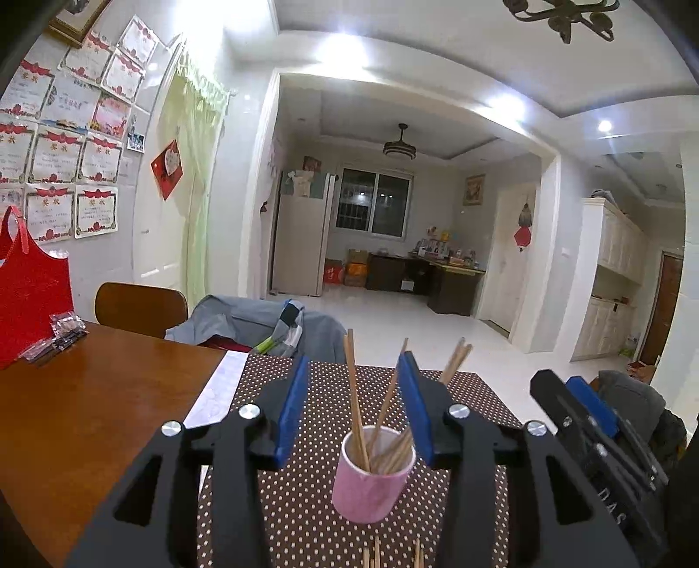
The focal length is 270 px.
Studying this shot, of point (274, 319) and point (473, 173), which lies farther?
point (473, 173)

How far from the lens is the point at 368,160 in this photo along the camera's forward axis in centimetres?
441.1

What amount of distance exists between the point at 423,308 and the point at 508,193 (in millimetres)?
2134

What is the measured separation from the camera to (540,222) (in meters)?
2.48

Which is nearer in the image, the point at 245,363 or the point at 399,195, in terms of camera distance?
the point at 245,363

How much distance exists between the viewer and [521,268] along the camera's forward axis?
3040 millimetres

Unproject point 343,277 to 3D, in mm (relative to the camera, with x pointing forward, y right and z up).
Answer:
(4658, -137, 243)

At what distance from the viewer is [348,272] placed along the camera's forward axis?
4.64 m

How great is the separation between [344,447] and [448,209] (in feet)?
16.89

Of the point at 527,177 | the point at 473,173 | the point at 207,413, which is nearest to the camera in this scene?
the point at 207,413

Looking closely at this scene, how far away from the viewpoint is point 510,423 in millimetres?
438

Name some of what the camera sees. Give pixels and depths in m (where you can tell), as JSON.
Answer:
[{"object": "bench", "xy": [88, 393]}, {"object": "dotted placemat", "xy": [458, 393]}, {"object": "loose chopsticks", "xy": [375, 562]}, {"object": "pink cup", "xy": [371, 481], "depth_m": 0.209}]

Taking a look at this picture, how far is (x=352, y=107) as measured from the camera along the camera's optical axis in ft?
9.44

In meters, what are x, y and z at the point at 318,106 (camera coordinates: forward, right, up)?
(2.759, -0.414, 2.309)

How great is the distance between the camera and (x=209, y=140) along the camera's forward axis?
63.18 inches

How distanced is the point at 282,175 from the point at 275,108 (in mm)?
1431

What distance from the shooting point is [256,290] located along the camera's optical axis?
8.634 ft

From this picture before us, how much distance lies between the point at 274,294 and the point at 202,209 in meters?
1.82
